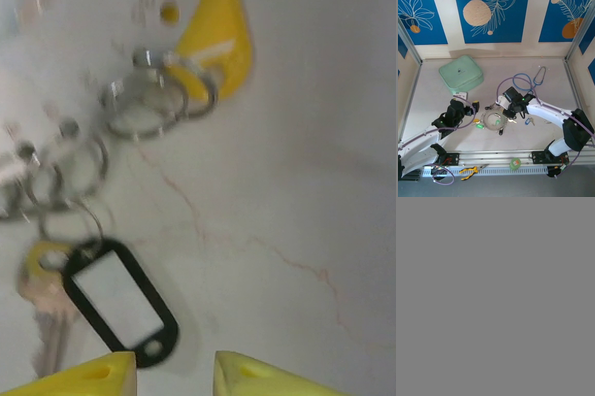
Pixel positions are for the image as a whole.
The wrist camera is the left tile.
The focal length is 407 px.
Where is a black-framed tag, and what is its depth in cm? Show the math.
Pixel: (122, 304)
Edges: (90, 324), (149, 283)
Size in the image = sqrt((149 - 90)^2 + (324 - 283)^2) = 72 px
Physical size: about 2.2 cm
Depth = focal length * physical size / size in the image = 407 * 2.2 / 72 = 12.4 cm
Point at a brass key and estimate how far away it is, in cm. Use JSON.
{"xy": [49, 304], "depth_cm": 12.1}
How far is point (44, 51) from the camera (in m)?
0.099
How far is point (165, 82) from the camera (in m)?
0.104
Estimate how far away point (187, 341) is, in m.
0.133
